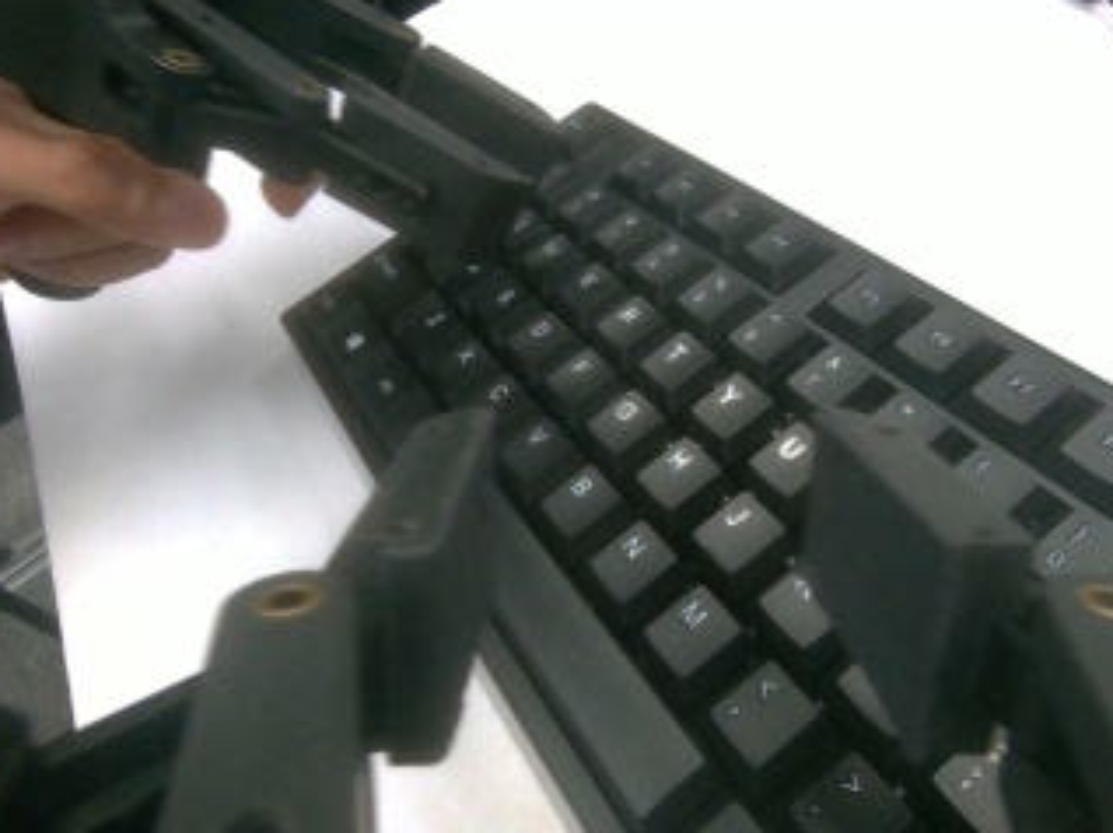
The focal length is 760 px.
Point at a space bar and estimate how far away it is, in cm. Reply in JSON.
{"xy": [631, 747], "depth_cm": 13.1}
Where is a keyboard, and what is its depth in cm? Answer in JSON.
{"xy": [673, 320], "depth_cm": 19.0}
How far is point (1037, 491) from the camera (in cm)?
13.4
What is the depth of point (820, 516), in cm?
9.6
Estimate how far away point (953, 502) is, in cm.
7.5
